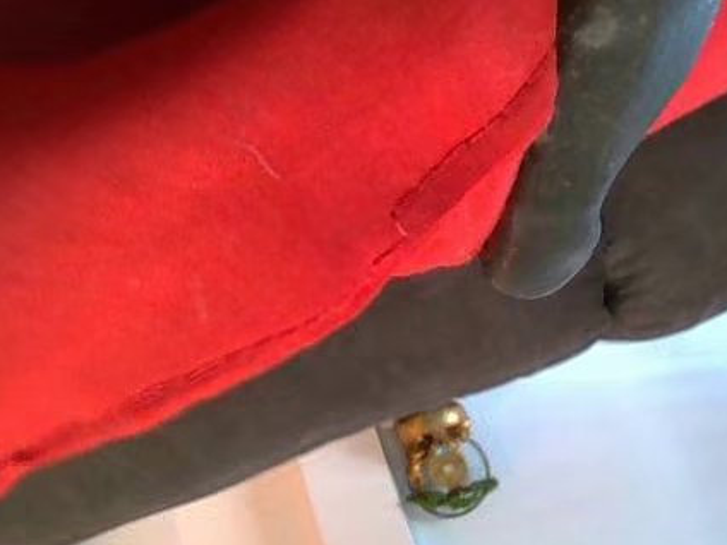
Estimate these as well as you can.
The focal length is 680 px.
the red fabric @ (206, 206) observed depth: 5.8 cm
the spot at (126, 317) observed depth: 6.2 cm
the spot at (100, 499) observed depth: 57.2 cm
the spot at (546, 71) observed depth: 5.5 cm
the spot at (239, 420) observed depth: 57.4 cm
the spot at (642, 237) observed depth: 60.8 cm
